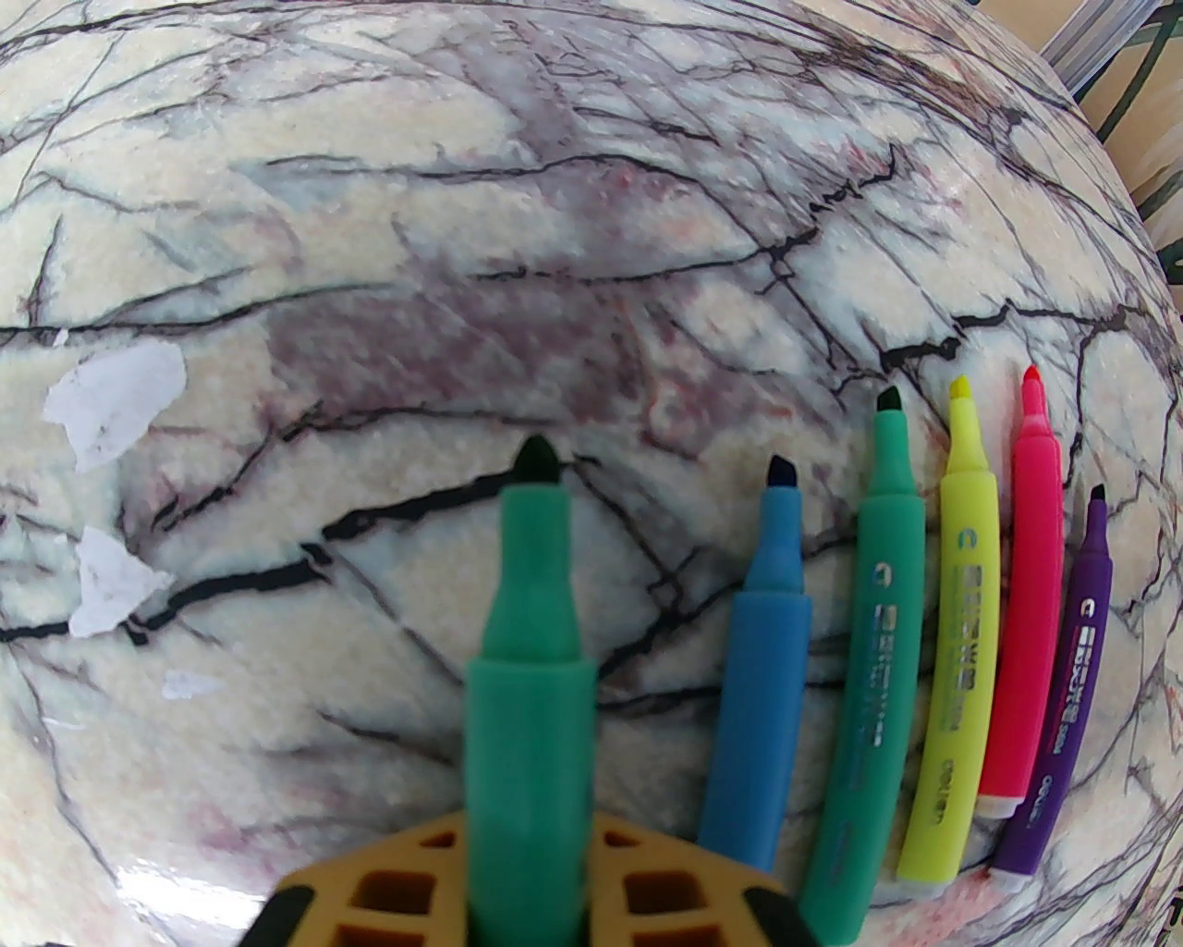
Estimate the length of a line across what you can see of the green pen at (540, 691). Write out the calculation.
Real size ≈ 1.4 cm
Edge pixels: (467, 691), (594, 691)
Size in the image = 594 − 467 = 127 px
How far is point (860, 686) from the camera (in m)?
0.101
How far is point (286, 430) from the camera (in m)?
0.106
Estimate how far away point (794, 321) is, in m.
0.127
